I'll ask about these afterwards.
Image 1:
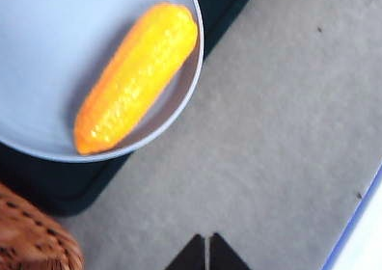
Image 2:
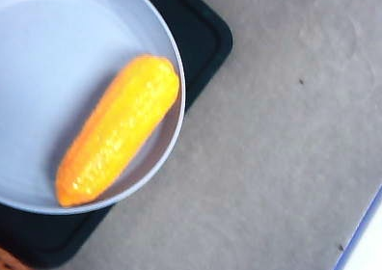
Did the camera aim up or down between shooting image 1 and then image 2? up
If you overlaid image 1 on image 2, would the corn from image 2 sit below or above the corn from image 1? below
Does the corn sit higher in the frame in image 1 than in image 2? yes
